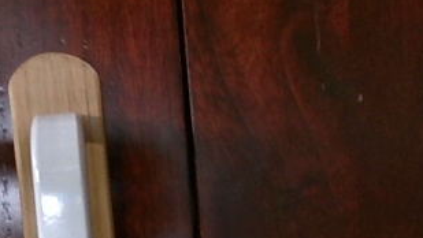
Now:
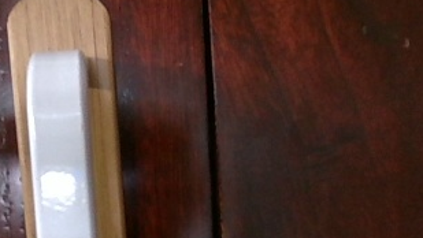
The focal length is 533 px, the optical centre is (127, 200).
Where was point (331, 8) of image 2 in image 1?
[294, 68]
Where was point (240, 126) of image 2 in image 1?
[217, 173]
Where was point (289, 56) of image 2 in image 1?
[258, 111]
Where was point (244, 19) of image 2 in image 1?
[218, 79]
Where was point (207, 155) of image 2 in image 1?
[189, 199]
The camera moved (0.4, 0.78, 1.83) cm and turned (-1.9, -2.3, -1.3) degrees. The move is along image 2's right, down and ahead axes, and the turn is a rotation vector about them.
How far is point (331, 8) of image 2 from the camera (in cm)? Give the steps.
In image 1: (294, 68)
Lens distortion: small
Corrected for the turn = (294, 68) rotated by (1.9, 2.3, 1.3) degrees = (323, 51)
Parallax in y = 51 - 8 = 43 px
Pixels from centre = 51 - 200 = -149 px
Depth = (focal length * move down - pixels from centre * move ahead) / parallax = (533 * 0.78 - (-149) * 1.83) / 43 = (415.74 - (-272.67)) / 43 = 688.41 / 43 = 16.0 cm
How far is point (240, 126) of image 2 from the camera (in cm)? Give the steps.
In image 1: (217, 173)
Lens distortion: small
Corrected for the turn = (217, 173) rotated by (1.9, 2.3, 1.3) degrees = (240, 157)
Parallax in y = 157 - 126 = 31 px
Pixels from centre = 157 - 200 = -43 px
Depth = (focal length * move down - pixels from centre * move ahead) / parallax = (533 * 0.78 - (-43) * 1.83) / 31 = (415.74 - (-78.69)) / 31 = 494.43 / 31 = 15.9 cm
